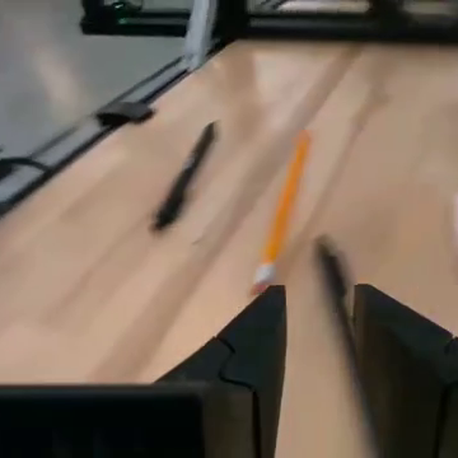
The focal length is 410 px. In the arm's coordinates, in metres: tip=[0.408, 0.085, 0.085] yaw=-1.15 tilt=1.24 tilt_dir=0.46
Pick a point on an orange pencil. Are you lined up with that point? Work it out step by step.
Orange pencil: pixel (266, 272)
Spot straight below the gripper: (328, 449)
Gap right in the picture ≈ -0.027 m
Gap up in the picture ≈ 0.096 m
Picture right, in the arm's axes = (cos(yaw), sin(yaw)) = (cos(-1.15), sin(-1.15)) = (0.408, -0.913)
Picture up, in the arm's axes = (-sin(yaw), cos(yaw)) = (0.913, 0.408)
Move = gap right × picture right + gap up × picture up = -0.027 × (0.408, -0.913) + 0.096 × (0.913, 0.408) = (0.077, 0.064) m
New position = tip + move = (0.408, 0.085) + (0.077, 0.064) = (0.485, 0.149) m
Length of the move = √(0.077² + 0.064²) = 0.100 m
Lined up (within 0.02 m)? 0.100 ≥ 0.02, so no
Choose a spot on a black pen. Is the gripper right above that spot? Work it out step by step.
Black pen: pixel (176, 199)
Spot straight below the gripper: (328, 449)
Gap right in the picture ≈ -0.094 m
Gap up in the picture ≈ 0.171 m
Picture right, in the arm's axes = (cos(yaw), sin(yaw)) = (cos(-1.15), sin(-1.15)) = (0.408, -0.913)
Picture up, in the arm's axes = (-sin(yaw), cos(yaw)) = (0.913, 0.408)
Move = gap right × picture right + gap up × picture up = -0.094 × (0.408, -0.913) + 0.171 × (0.913, 0.408) = (0.118, 0.156) m
New position = tip + move = (0.408, 0.085) + (0.118, 0.156) = (0.526, 0.241) m
Length of the move = √(0.118² + 0.156²) = 0.196 m
Lined up (within 0.02 m)? 0.196 ≥ 0.02, so no
